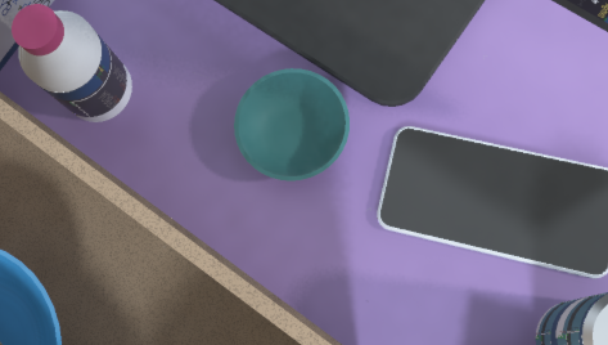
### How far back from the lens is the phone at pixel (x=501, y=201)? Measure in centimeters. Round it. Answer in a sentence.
That's 60 centimetres.

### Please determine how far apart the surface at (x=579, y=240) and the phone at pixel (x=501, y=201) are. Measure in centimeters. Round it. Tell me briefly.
Around 6 centimetres.

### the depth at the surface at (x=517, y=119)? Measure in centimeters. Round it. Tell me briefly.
Approximately 62 centimetres.

